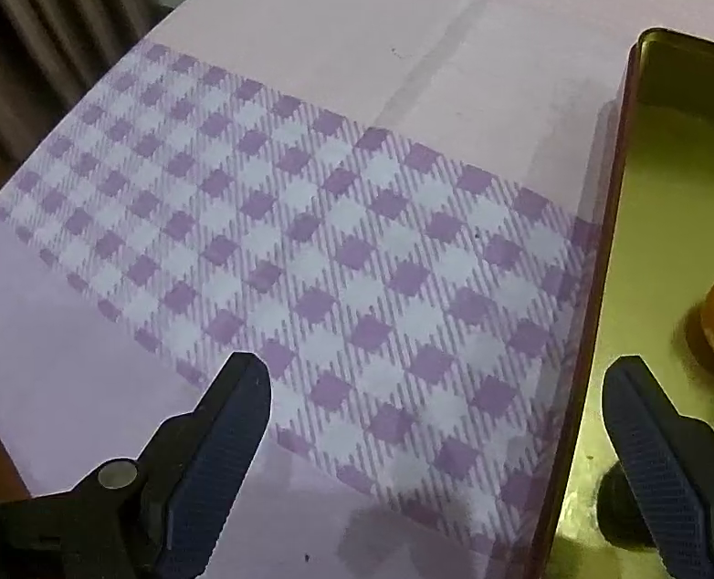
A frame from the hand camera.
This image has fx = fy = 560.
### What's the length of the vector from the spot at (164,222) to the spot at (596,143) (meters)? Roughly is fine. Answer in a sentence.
My estimate is 0.20 meters.

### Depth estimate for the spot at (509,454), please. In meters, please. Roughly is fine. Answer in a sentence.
The camera is 0.18 meters from the spot at (509,454).

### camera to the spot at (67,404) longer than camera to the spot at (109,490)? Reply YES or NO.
YES.

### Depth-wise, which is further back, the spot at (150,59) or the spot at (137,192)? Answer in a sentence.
The spot at (150,59) is more distant.

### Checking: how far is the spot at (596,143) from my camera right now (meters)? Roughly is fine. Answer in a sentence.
The depth is 0.23 meters.

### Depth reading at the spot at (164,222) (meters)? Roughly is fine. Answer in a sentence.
The camera is 0.24 meters from the spot at (164,222).

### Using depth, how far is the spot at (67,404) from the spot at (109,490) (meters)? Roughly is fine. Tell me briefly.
~0.16 meters

